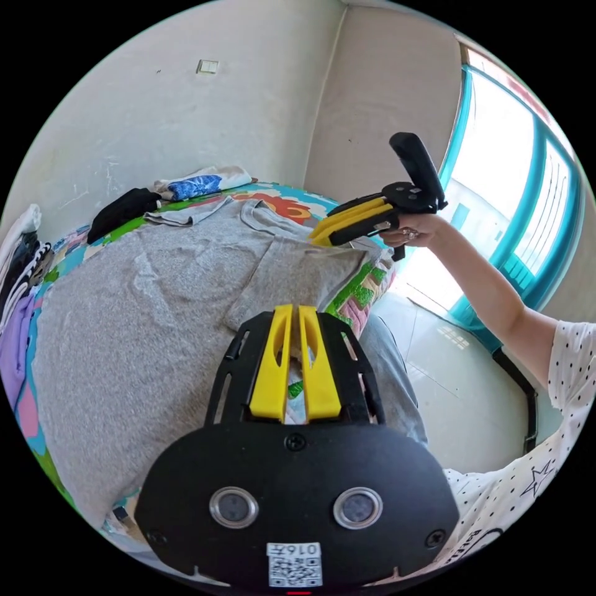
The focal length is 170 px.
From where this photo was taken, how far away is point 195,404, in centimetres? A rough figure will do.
13 centimetres or so.

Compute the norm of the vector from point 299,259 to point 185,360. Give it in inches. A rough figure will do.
It's about 9 inches.

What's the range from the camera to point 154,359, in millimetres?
Depth: 137 millimetres.

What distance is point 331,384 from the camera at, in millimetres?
70 millimetres or so.

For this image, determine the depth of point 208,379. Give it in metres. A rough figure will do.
I'd say 0.14 metres.

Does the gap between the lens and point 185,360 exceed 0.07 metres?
Yes

